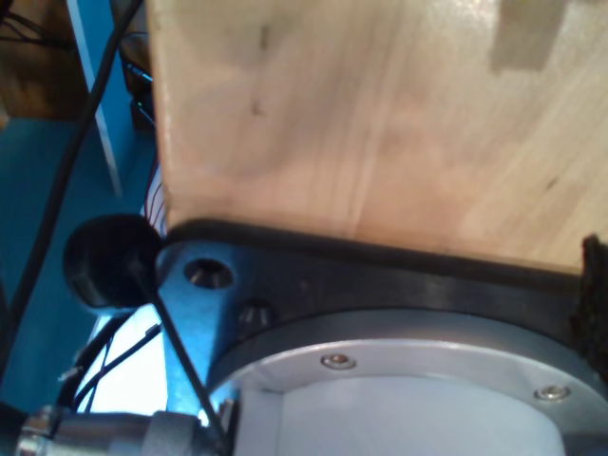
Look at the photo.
What is the range offset of the point at (396, 388) behind the point at (543, 14) (millimeters)? No need to be exact. Return JSON.
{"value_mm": 47}
How far does the camera sit from the point at (127, 251) (millimeters)? No need to be exact. Return JSON.
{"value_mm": 142}
Guess how far the point at (441, 290) is from the lens. Answer in millimeters. No need to be exact. Return JSON.
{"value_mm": 133}
Between the point at (531, 63) and the point at (520, 230), how far is it (millimeters)? No need to be exact. Return JSON.
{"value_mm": 40}
Looking at this photo, what's the depth of the point at (531, 63) (millimeters)? No need to be exact. Return JSON.
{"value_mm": 97}
The point at (520, 230) is how far from the camera (millimeters)? No need to be exact. Return JSON.
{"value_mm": 124}
